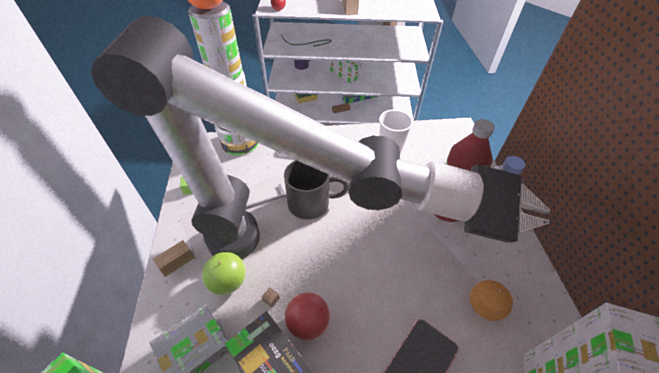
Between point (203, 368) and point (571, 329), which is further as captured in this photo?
point (203, 368)

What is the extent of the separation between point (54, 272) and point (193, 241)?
10.11 inches

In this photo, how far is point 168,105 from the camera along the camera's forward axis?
1.269 feet

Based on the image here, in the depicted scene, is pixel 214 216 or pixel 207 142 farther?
pixel 214 216

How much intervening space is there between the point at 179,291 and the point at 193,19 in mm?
440

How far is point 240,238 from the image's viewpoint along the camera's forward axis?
23.70 inches

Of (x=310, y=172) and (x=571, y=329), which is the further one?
(x=310, y=172)

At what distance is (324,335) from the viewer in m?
0.536

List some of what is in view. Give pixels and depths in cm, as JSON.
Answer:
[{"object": "cup", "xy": [395, 123], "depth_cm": 74.7}, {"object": "box", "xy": [190, 344], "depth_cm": 49.7}, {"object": "mug", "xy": [312, 199], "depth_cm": 62.5}, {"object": "can", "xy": [217, 39], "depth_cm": 58.2}]

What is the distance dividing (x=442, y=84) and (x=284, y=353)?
7.585 ft

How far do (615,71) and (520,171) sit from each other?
0.272 meters

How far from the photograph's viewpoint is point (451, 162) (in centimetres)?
58.3

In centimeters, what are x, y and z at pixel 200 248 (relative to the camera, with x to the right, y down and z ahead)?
(-23.0, 11.0, 62.9)

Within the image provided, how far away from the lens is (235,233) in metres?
0.549

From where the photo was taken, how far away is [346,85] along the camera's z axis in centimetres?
154.5

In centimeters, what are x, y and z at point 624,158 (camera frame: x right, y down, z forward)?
(51.5, -5.0, 61.4)

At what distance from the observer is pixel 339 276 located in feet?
1.962

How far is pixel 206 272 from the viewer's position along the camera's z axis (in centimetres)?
54.1
